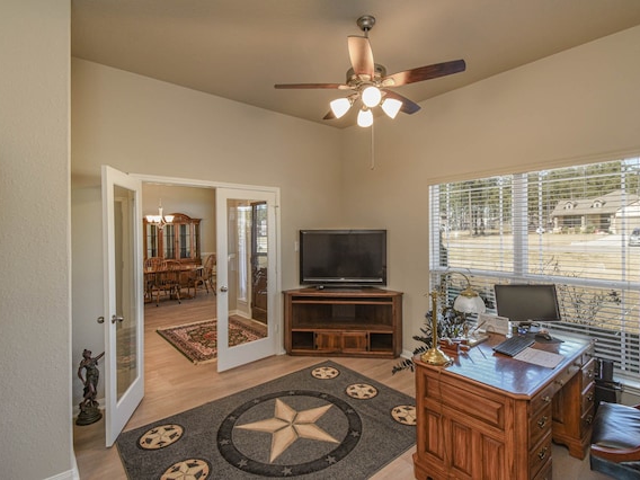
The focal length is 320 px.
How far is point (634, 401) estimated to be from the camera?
2521 mm

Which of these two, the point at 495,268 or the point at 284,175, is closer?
the point at 495,268

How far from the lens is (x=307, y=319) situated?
447 cm

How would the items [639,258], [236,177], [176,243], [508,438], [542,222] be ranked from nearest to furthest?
[508,438] < [639,258] < [542,222] < [236,177] < [176,243]

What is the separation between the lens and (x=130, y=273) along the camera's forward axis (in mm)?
3003

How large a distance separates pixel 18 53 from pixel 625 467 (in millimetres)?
3935

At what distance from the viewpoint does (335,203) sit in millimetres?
4938

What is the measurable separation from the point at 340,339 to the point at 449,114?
2.99 metres

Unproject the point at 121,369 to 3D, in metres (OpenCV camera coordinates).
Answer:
(-1.74, 1.13, 2.81)

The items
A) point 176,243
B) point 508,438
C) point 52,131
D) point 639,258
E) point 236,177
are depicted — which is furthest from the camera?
point 176,243

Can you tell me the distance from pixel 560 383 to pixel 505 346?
35 centimetres

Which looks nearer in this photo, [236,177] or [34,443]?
[34,443]

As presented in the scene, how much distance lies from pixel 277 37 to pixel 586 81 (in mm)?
2587

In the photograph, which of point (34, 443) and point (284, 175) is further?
point (284, 175)

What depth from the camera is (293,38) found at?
2595mm

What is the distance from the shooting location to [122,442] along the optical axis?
249cm

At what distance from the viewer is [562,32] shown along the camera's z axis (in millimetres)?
2521

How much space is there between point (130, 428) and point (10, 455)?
0.90 metres

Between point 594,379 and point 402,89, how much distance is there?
3.16 metres

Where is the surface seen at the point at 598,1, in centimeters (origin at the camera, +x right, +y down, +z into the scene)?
(188, -161, 218)

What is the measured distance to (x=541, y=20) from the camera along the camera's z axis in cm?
238

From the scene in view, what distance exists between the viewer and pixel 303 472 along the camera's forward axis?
2.15 meters

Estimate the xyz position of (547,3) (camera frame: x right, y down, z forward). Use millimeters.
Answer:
(1545, -1607, 2195)
